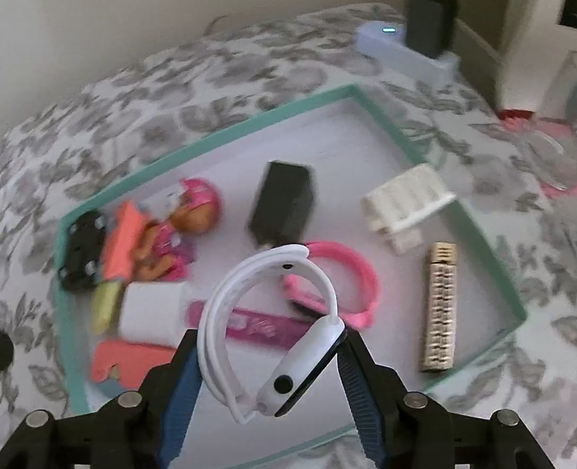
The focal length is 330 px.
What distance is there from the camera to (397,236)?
0.218 metres

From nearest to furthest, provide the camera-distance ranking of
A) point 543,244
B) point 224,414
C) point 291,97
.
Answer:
point 224,414
point 543,244
point 291,97

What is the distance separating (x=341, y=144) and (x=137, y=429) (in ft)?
0.830

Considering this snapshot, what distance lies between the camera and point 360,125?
0.904 ft

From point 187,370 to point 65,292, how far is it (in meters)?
0.195

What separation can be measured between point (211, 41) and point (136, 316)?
1.285 feet

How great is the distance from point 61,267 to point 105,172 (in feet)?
0.400

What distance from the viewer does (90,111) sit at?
14.59 inches

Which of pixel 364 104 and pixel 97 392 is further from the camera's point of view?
pixel 364 104

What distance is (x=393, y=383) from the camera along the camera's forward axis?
3.18 inches

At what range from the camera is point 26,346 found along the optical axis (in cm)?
22.0

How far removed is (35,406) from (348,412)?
0.862 ft

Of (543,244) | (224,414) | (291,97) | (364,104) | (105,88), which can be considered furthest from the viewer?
(105,88)

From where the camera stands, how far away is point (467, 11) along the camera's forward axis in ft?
1.116

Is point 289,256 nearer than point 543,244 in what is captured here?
Yes

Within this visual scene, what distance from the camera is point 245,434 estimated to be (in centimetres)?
17.2

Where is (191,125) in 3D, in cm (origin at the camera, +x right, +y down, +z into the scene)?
(-9.6, -11.1, 30.8)

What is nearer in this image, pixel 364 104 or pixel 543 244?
pixel 543 244

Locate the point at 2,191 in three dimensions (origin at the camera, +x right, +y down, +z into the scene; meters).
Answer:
(-0.411, -0.070, 0.337)

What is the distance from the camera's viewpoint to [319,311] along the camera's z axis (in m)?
0.184

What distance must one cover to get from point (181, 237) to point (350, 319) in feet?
0.411

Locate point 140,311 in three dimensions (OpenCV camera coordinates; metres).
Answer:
(-0.095, 0.049, 0.192)

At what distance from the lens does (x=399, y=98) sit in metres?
0.292
